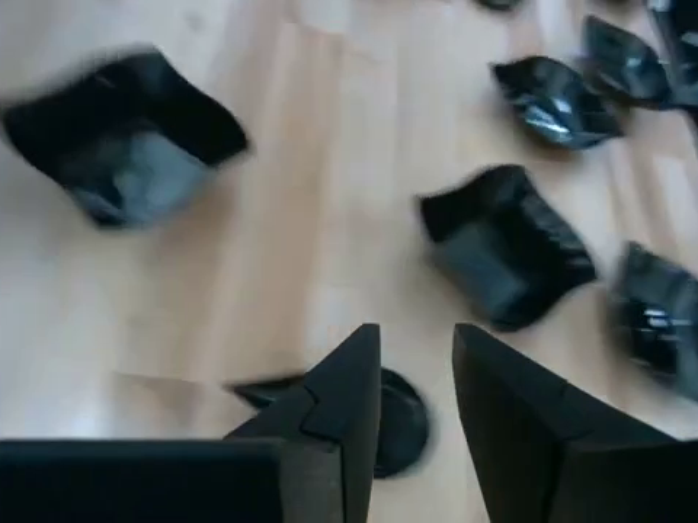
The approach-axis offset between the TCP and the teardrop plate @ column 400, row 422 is nine centimetres.
